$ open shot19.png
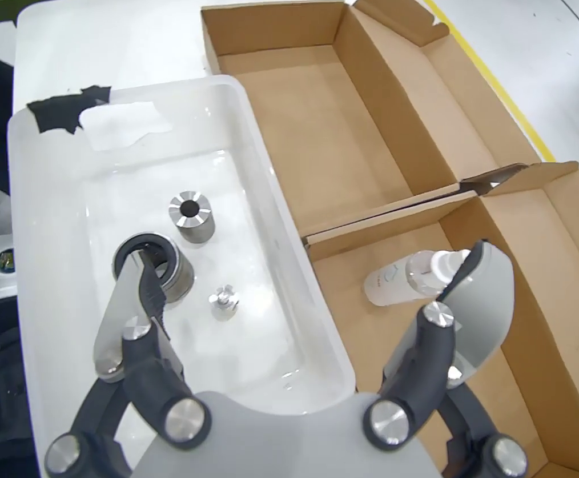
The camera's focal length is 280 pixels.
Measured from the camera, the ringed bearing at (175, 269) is 22.2 centimetres away.
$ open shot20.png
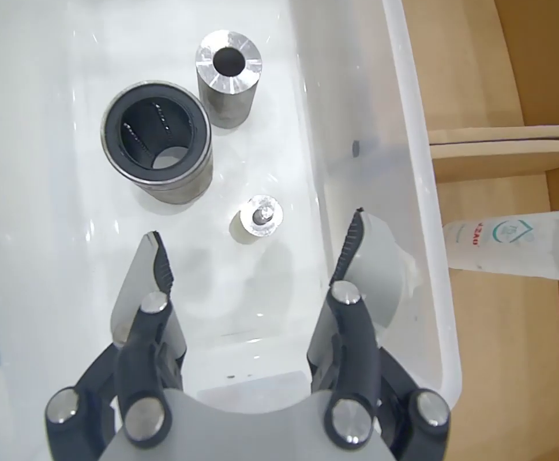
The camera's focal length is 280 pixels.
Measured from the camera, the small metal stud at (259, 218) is 15.9 centimetres away.
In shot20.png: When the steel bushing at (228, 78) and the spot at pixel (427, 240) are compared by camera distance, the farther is the steel bushing at (228, 78).
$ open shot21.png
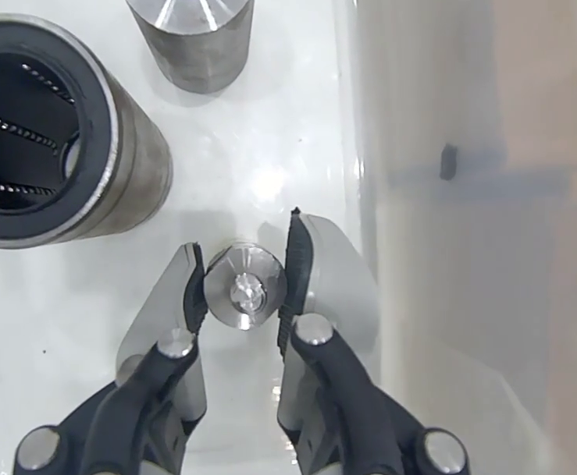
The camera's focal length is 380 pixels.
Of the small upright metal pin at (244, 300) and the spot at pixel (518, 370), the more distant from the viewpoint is the small upright metal pin at (244, 300).
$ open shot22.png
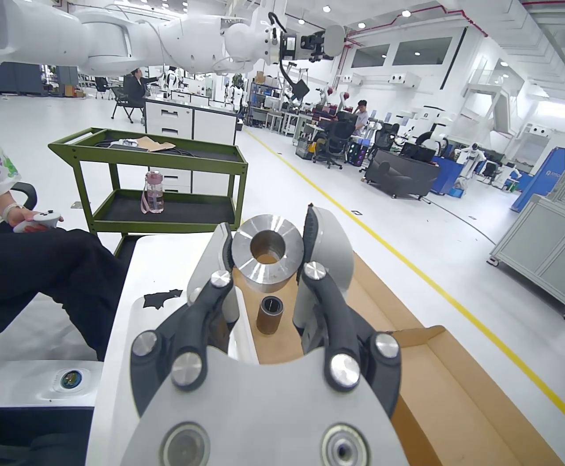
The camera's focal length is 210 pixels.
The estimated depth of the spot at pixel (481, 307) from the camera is 153.6 centimetres.
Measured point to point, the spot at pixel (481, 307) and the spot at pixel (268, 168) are 294.7 centimetres apart.
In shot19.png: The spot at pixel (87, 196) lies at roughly 29.9 centimetres from the camera.
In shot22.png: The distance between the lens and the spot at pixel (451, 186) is 394.4 centimetres.
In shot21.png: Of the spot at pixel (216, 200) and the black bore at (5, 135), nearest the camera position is the black bore at (5, 135).
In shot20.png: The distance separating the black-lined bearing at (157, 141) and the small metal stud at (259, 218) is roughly 8.5 centimetres.
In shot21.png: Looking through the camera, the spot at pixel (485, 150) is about 9.1 centimetres away.
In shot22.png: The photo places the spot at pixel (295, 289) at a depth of 57.6 centimetres.
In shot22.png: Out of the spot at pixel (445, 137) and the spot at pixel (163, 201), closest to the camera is the spot at pixel (163, 201).
